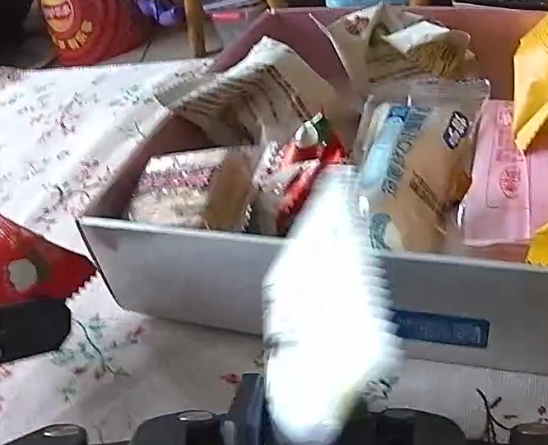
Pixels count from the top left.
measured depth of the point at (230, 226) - 20.6 cm
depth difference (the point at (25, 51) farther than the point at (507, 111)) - 127.3 cm
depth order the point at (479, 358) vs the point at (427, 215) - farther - The point at (427, 215)
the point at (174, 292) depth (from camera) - 21.4 cm
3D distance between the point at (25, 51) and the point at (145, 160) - 147.8 cm
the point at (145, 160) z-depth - 24.0 cm
